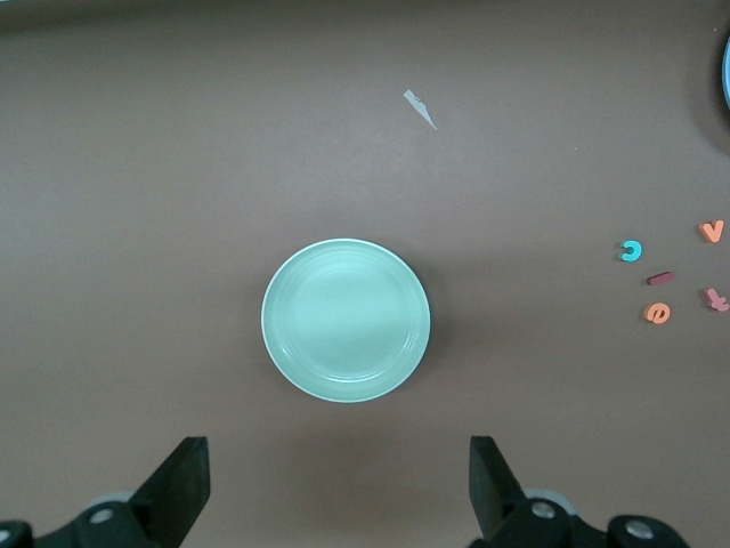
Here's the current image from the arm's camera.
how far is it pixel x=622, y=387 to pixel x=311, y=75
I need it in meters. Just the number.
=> 0.527
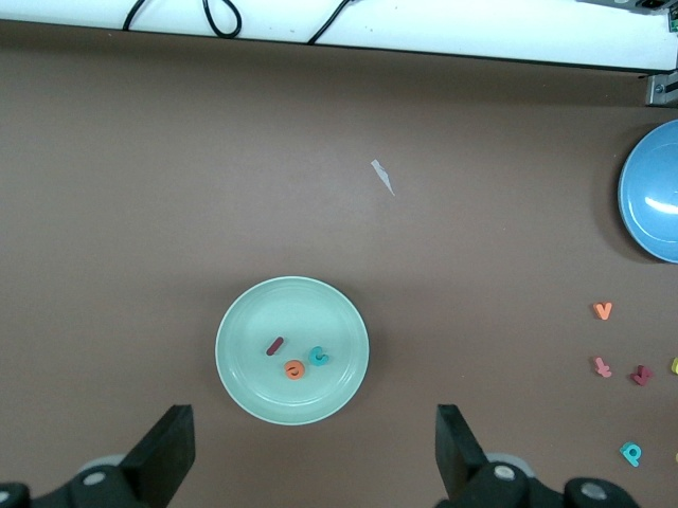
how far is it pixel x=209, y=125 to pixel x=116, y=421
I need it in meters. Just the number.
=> 0.416
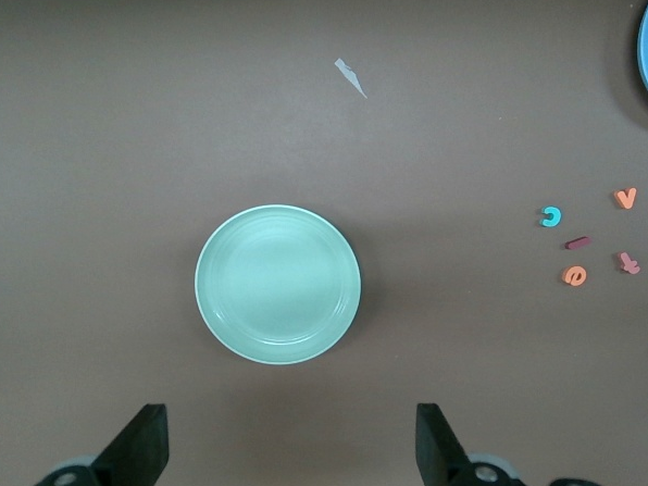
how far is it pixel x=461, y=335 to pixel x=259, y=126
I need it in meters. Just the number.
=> 0.363
